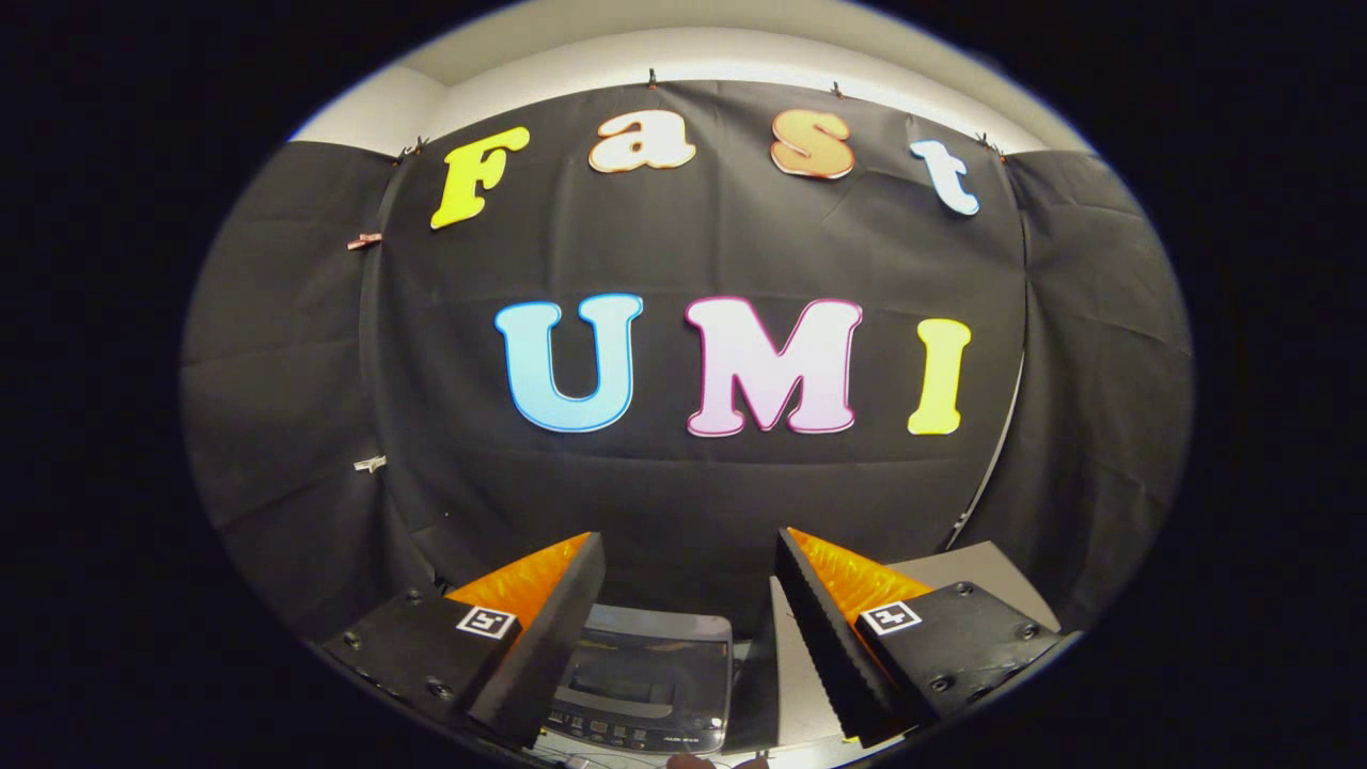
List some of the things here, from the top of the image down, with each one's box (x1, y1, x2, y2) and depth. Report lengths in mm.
- blue letter U: [494, 294, 643, 433], 684 mm
- pink letter M: [686, 297, 862, 437], 686 mm
- yellow letter I: [908, 318, 971, 435], 644 mm

